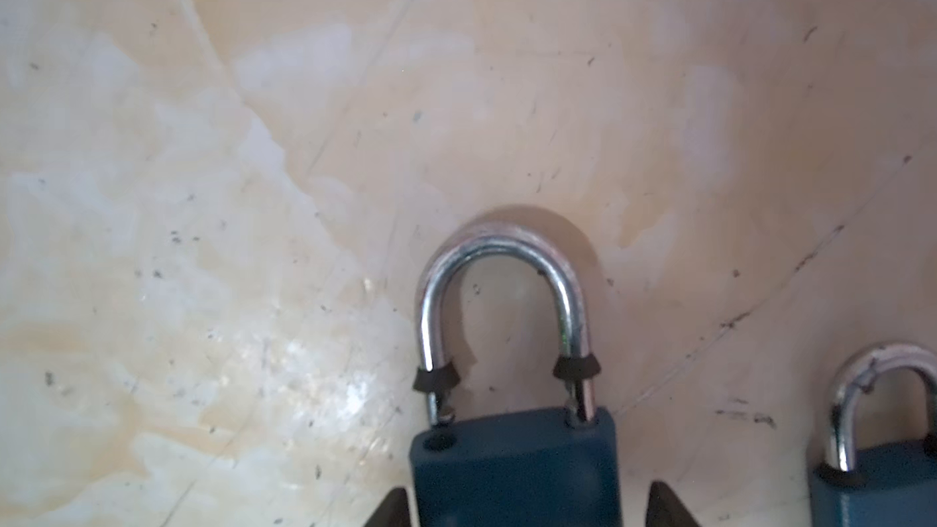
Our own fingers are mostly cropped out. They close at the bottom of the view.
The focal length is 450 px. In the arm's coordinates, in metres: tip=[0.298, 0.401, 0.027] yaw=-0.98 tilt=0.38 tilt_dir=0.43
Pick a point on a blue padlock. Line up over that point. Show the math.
Blue padlock: pixel (515, 516)
Going straight down, the gripper lands at: (519, 518)
Gap right in the picture ≈ -0.001 m
Gap up in the picture ≈ 0.002 m
Picture right, in the arm's axes = (cos(yaw), sin(yaw)) = (cos(-0.98), sin(-0.98)) = (0.557, -0.830)
Picture up, in the arm's axes = (-sin(yaw), cos(yaw)) = (0.830, 0.557)
Move = gap right × picture right + gap up × picture up = -0.001 × (0.557, -0.830) + 0.002 × (0.830, 0.557) = (0.001, 0.002) m
New position = tip + move = (0.298, 0.401) + (0.001, 0.002) = (0.299, 0.403) m
Length of the move = √(0.001² + 0.002²) = 0.002 m
Lined up before moving (within 0.02 m)? 0.002 < 0.02, so yes
